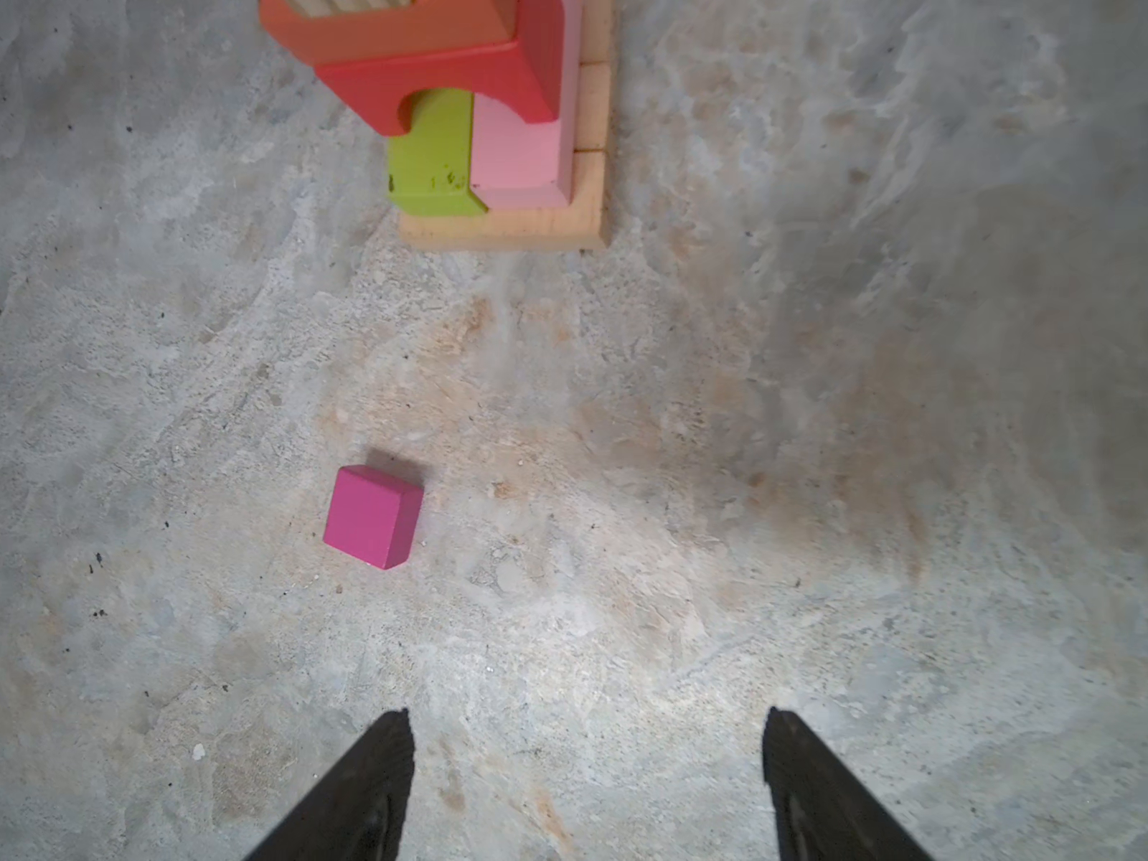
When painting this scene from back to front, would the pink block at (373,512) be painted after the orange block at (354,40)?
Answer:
No.
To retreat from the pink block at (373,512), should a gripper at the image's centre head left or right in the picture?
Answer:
Right.
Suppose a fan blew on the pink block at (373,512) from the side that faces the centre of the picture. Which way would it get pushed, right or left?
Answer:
Left.
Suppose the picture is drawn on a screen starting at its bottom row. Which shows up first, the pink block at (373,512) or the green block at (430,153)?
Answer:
The pink block.
